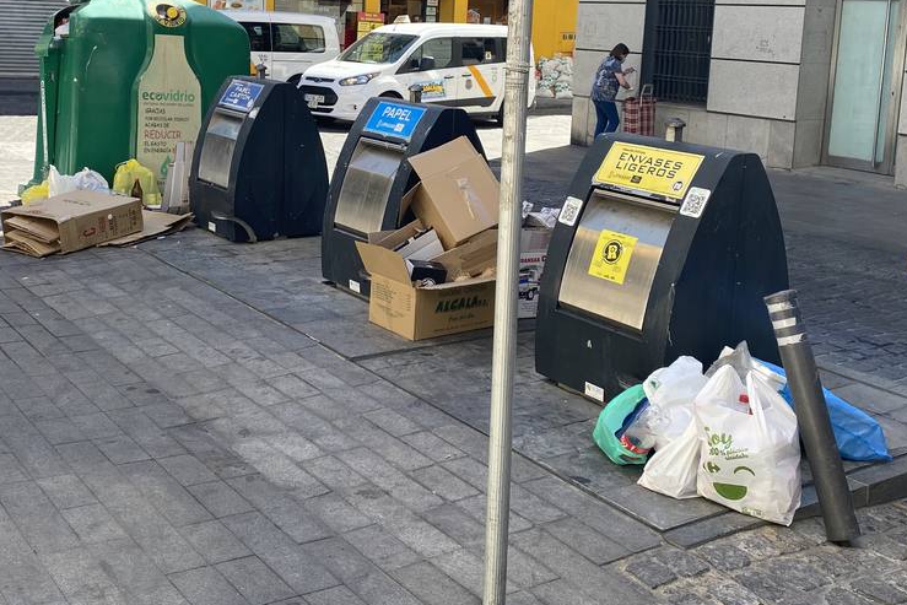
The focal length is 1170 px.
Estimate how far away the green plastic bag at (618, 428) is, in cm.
494.1
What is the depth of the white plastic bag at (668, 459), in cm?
464.5
